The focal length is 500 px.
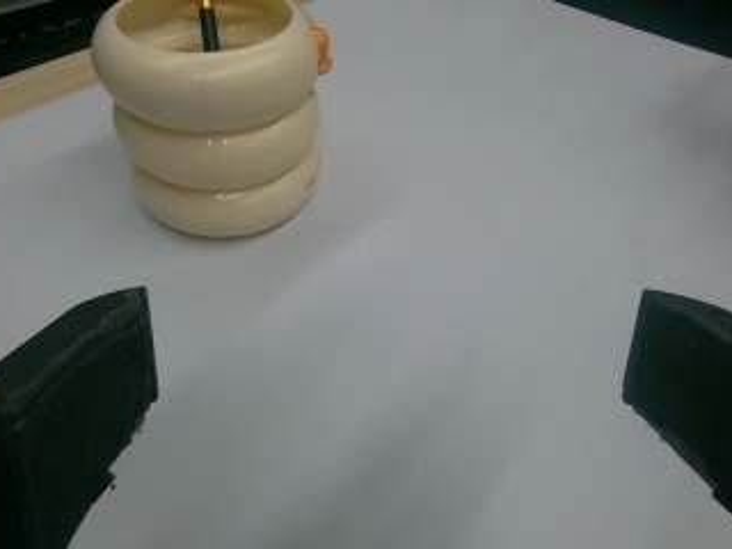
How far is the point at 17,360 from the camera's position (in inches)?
2.44

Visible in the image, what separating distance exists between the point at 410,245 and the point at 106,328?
0.218m

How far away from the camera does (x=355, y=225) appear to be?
285mm

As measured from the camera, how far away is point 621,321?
260mm

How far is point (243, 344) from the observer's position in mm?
229

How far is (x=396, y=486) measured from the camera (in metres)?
0.195

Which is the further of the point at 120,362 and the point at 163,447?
the point at 163,447

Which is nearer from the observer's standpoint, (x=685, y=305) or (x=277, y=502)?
(x=685, y=305)

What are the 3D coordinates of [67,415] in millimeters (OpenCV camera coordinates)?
(-39, 18, 63)

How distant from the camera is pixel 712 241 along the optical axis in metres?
0.305

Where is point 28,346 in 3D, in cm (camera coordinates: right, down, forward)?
(-4.6, 1.0, 6.5)

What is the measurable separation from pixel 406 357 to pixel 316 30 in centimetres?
15.9

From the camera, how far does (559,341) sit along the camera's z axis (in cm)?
24.7

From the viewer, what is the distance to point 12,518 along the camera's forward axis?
0.056 metres

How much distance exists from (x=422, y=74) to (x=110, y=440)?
38.7 cm

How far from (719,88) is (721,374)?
0.459 metres

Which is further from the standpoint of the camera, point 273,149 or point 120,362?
point 273,149
